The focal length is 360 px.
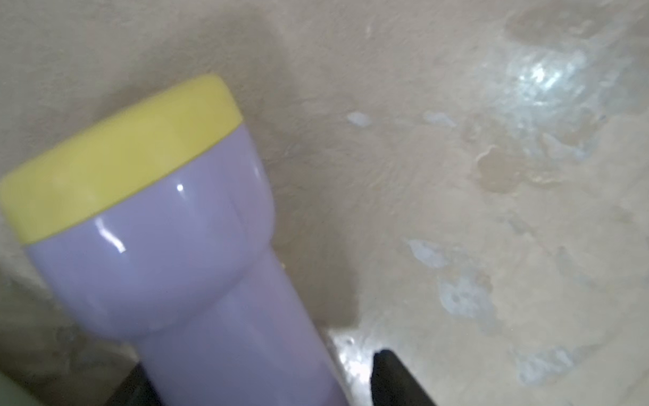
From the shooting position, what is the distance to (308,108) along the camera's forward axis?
0.093 meters

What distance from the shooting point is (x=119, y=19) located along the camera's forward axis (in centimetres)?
7.8

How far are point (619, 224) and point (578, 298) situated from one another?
0.078 ft

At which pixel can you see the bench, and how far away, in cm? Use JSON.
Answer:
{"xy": [498, 24], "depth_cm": 9.8}

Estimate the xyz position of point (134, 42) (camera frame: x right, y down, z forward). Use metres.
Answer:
(-0.047, -0.037, 0.080)

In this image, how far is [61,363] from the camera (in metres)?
0.096

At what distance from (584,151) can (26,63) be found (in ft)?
0.496

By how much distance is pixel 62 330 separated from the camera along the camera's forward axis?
3.67 inches

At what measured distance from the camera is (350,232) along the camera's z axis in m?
0.104

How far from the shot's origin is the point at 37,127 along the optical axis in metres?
0.080

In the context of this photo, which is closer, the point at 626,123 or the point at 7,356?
the point at 7,356

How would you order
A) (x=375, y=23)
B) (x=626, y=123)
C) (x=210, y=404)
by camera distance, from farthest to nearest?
(x=626, y=123), (x=375, y=23), (x=210, y=404)

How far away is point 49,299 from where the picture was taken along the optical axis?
9.1 centimetres

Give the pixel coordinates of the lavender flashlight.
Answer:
[167, 273]

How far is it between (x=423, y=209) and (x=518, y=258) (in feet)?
0.109

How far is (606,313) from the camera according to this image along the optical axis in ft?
0.416

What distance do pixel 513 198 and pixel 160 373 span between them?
0.101 metres

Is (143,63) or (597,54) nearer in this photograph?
(143,63)

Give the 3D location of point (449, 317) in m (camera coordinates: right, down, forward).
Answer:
(0.036, 0.031, 0.116)
